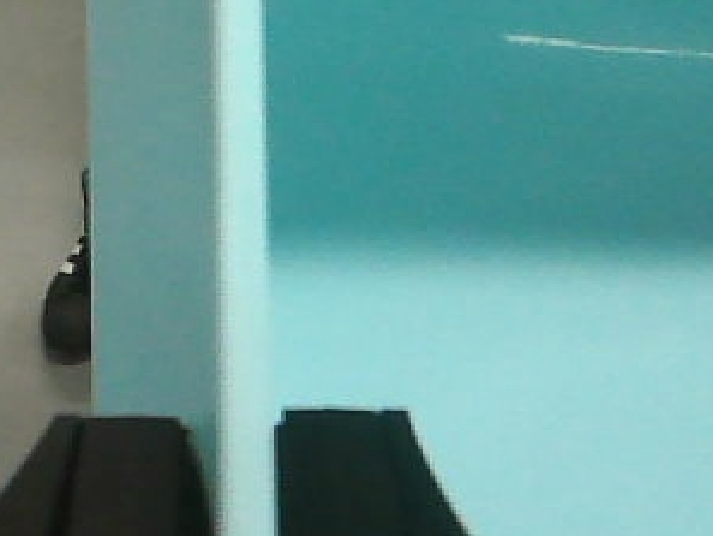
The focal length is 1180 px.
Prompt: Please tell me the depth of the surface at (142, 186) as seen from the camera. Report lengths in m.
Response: 0.15 m.

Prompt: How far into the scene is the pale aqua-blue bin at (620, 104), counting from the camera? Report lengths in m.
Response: That's 0.25 m.

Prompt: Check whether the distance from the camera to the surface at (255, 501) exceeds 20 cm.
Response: No.

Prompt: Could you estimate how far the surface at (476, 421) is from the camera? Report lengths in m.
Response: I'd say 0.22 m.

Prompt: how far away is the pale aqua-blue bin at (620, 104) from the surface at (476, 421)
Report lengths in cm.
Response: I'd say 7 cm.

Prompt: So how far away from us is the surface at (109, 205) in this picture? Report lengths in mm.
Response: Looks like 202 mm.

